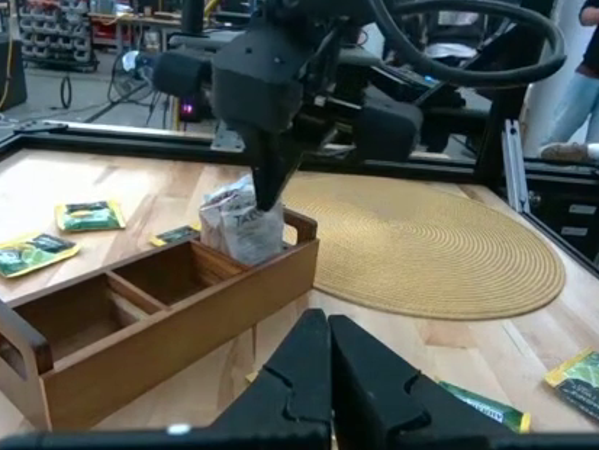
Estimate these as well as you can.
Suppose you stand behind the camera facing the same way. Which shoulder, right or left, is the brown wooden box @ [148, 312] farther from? right
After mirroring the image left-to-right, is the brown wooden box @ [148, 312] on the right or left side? right
